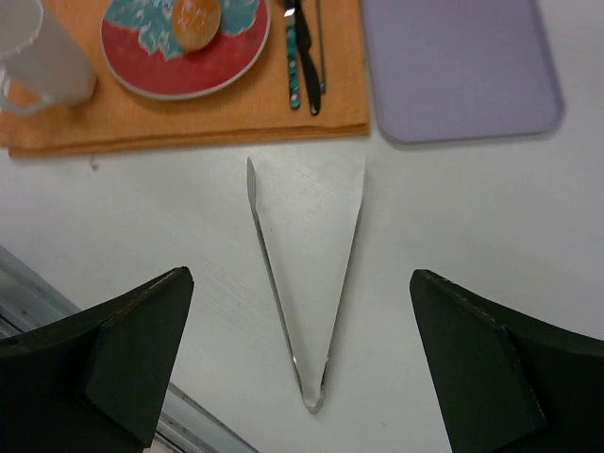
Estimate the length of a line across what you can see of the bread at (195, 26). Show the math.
Real size: about 5.2 cm
Edge pixels: (173, 26), (219, 26)
Apparent size = 219 - 173 = 46 px
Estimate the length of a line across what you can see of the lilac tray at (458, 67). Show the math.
Real size: about 21.5 cm
Edge pixels: (370, 72), (552, 64)
Apparent size = sqrt((552 - 370)^2 + (72 - 64)^2) = 182 px
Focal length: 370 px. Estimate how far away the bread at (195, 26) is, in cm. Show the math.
Depth = focal length * real size / apparent size = 370 * 5.2 / 46 = 41.8 cm
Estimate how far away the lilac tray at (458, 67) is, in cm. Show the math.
Depth = focal length * real size / apparent size = 370 * 21.5 / 182 = 43.7 cm
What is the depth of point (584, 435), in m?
0.060
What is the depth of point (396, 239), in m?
0.401
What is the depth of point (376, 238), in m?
0.402
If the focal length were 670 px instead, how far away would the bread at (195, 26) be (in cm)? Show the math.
Depth = focal length * real size / apparent size = 670 * 5.2 / 46 = 75.7 cm
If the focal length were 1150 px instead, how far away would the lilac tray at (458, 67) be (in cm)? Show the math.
Depth = focal length * real size / apparent size = 1150 * 21.5 / 182 = 135.9 cm
